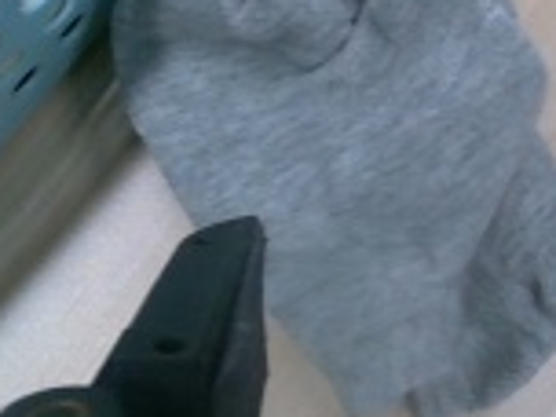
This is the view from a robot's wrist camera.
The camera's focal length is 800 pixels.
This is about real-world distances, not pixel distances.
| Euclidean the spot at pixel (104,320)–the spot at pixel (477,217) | 9.4 centimeters. |
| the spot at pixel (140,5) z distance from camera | 17.4 centimeters. |
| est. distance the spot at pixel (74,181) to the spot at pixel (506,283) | 10.8 centimeters. |
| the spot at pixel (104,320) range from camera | 20.0 centimeters. |
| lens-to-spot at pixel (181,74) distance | 17.6 centimeters. |
